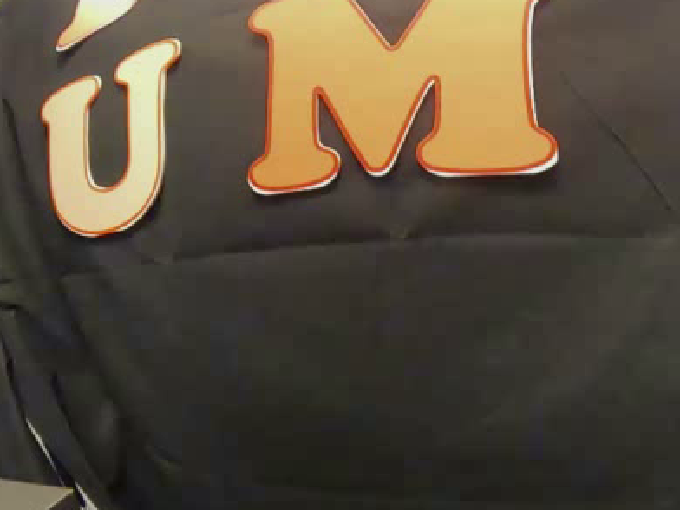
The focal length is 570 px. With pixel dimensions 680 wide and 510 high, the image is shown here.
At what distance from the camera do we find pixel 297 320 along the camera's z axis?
0.722 m

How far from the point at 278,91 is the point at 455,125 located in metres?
0.235

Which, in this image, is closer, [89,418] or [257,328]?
[257,328]

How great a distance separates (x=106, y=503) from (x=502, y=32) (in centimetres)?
111.8

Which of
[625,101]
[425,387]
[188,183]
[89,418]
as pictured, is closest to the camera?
[625,101]

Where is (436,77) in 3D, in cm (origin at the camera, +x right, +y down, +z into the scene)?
(9.2, -24.1, 63.4)

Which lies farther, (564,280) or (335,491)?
(335,491)

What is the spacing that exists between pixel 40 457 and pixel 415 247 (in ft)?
2.744

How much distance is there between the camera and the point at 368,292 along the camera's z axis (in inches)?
26.65

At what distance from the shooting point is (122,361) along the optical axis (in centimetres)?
90.1

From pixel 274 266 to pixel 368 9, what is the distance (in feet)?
1.285

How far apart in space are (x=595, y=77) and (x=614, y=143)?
0.308 feet

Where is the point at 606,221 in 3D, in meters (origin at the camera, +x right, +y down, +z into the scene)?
(0.280, -0.053, 0.572)

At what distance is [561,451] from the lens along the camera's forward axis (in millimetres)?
596

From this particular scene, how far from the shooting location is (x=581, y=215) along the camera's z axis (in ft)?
1.905

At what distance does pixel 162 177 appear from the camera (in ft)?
2.587

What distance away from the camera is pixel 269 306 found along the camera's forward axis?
738 mm

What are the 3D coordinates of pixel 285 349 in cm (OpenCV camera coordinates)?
(-7.3, 13.6, 73.6)

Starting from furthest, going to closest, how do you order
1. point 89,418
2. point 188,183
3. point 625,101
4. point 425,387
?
1. point 89,418
2. point 188,183
3. point 425,387
4. point 625,101

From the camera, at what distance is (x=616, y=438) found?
0.569 m

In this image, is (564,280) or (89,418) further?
(89,418)

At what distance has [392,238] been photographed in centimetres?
66.1

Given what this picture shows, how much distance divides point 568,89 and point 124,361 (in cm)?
78.6
